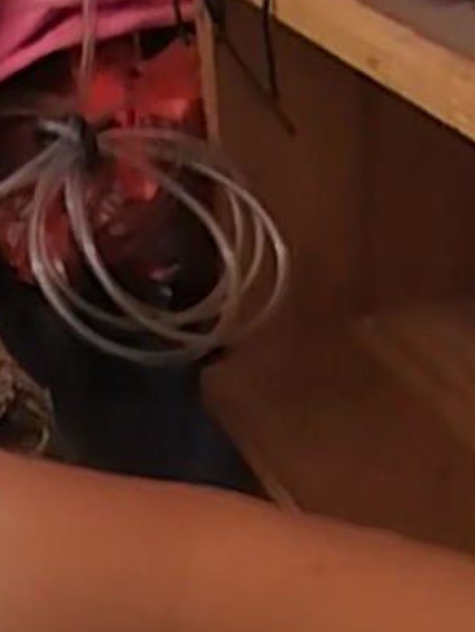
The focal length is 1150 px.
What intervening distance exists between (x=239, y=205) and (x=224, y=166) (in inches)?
0.98

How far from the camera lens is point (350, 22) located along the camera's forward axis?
40.0 centimetres

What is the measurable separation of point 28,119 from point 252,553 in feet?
1.610

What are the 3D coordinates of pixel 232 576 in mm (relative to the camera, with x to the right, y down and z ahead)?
(-1, 59, 258)

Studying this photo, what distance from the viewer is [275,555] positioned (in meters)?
0.261

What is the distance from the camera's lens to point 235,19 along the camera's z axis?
50.2 cm

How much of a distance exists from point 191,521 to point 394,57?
0.589 ft

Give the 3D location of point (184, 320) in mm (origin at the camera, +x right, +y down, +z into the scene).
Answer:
(-30, 2, 649)

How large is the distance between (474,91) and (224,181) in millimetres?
308

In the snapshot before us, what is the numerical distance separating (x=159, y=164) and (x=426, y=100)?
0.300 metres

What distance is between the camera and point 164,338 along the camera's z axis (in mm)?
614

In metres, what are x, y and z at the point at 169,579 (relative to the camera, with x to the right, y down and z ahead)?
(-0.015, 0.059, 0.257)

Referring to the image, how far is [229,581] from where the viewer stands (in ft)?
0.846

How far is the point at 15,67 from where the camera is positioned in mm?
693

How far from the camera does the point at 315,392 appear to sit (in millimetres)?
775

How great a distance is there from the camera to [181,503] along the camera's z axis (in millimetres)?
274

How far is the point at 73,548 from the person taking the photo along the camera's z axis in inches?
10.02
